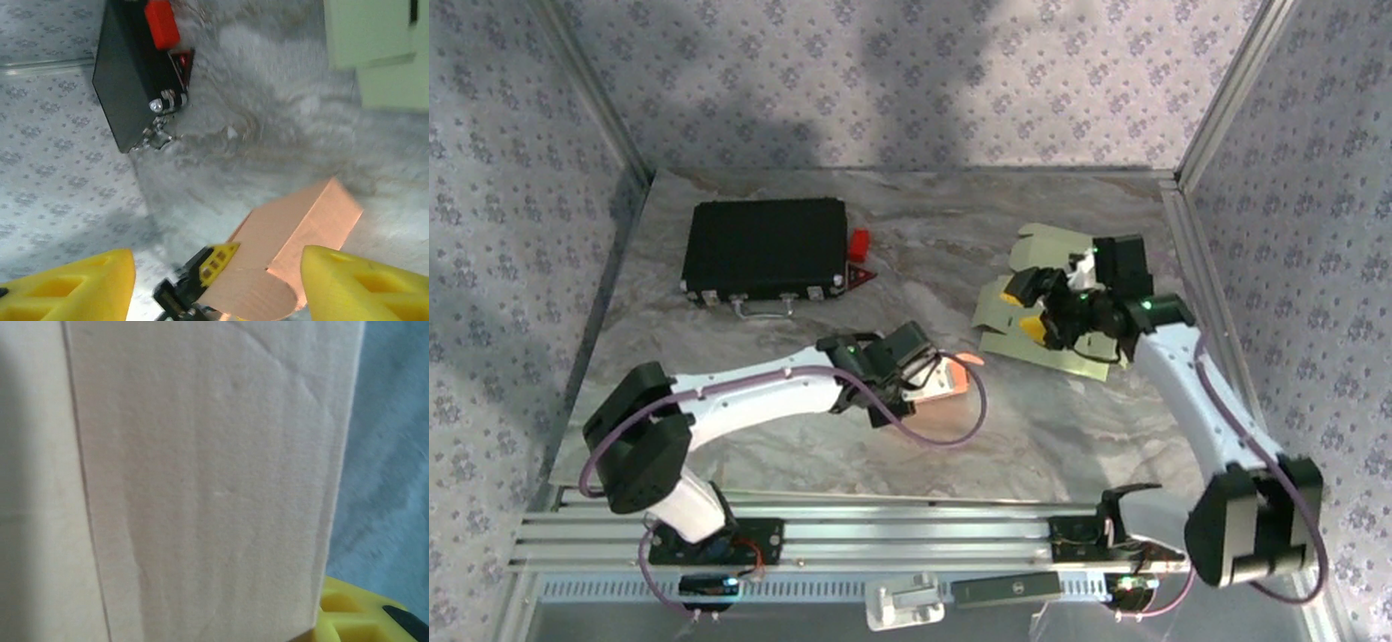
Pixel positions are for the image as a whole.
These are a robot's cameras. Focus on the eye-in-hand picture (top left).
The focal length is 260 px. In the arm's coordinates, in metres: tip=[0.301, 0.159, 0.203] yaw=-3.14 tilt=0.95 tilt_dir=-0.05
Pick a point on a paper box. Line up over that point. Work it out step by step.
Paper box: pixel (295, 248)
Going straight down, the gripper lands at: (419, 148)
Gap right in the image ≈ -0.034 m
Gap up in the image ≈ -0.069 m
Image right, in the arm's axes = (cos(yaw), sin(yaw)) = (cos(-3.14), sin(-3.14)) = (-1.000, -0.002)
Image up, in the arm's axes = (-sin(yaw), cos(yaw)) = (0.002, -1.000)
Move = gap right × image right + gap up × image up = -0.034 × (-1.000, -0.002) + (-0.069) × (0.002, -1.000) = (0.034, 0.069) m
Target = tip + move = (0.301, 0.159) + (0.034, 0.069) = (0.335, 0.228) m
Distance to move = √(0.034² + 0.069²) = 0.077 m
Lined up already (within 0.02 m)? 0.077 ≥ 0.02, so no
